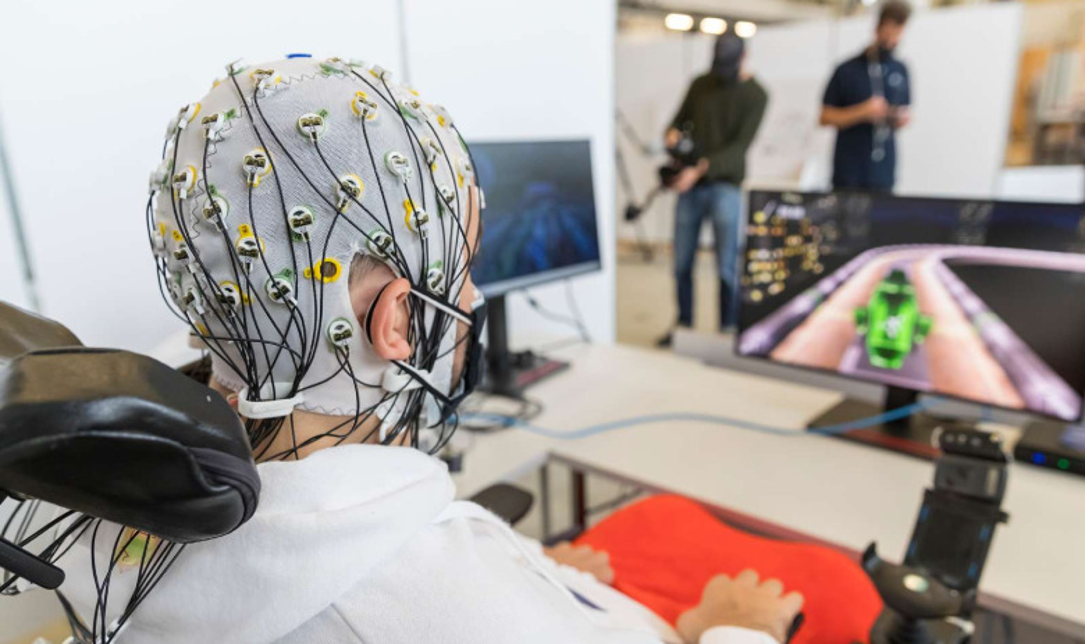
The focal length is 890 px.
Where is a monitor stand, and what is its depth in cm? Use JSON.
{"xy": [889, 430], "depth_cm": 142.2}
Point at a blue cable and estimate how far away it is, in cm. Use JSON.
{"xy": [701, 420], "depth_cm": 150.6}
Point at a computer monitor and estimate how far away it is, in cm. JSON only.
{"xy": [532, 234], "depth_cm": 162.8}
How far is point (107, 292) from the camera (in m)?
1.256
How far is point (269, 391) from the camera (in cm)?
82.9
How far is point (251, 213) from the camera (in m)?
0.783
